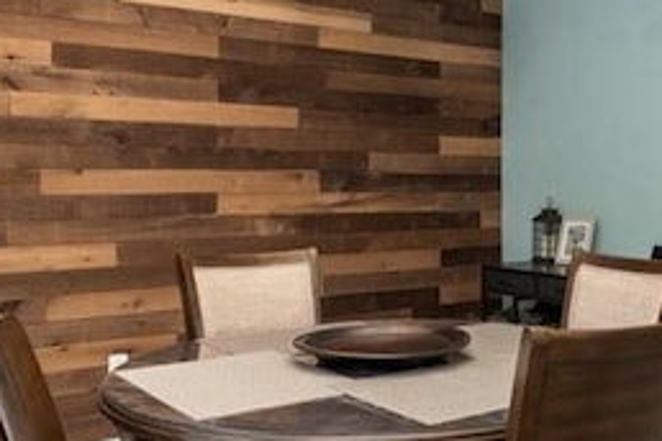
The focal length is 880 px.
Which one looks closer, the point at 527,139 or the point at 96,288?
the point at 96,288

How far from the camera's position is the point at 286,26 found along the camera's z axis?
414 centimetres

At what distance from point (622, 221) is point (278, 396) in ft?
9.01

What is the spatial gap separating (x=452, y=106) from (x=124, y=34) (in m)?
1.69

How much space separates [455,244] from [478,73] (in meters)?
0.95

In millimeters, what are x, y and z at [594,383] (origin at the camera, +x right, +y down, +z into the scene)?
(404, 251, 1314)

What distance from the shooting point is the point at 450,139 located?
15.2 feet

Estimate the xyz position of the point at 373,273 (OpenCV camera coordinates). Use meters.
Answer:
(0.22, 0.26, 4.39)

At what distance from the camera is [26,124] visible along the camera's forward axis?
12.0 ft

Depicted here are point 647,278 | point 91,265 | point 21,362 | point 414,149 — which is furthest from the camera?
point 414,149

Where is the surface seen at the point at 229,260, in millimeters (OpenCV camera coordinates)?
(-295, 120, 2834)

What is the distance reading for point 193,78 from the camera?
3.94 metres

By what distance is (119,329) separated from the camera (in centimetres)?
385

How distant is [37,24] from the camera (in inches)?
144

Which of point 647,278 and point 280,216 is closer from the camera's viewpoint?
point 647,278

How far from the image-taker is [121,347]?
385cm

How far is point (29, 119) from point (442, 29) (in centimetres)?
204

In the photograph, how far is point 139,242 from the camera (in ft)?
12.7

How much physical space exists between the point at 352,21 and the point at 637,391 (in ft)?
10.5

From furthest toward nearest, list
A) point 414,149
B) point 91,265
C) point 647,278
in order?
point 414,149, point 91,265, point 647,278

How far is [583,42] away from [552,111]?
40 cm

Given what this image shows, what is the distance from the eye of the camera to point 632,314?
2271 mm

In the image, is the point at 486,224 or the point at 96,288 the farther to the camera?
the point at 486,224
